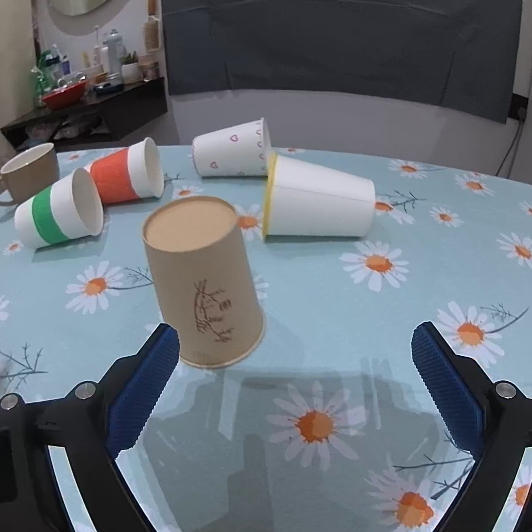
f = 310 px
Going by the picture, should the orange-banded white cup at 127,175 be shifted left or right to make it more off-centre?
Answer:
left
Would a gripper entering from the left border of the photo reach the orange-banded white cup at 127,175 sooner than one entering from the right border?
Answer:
yes
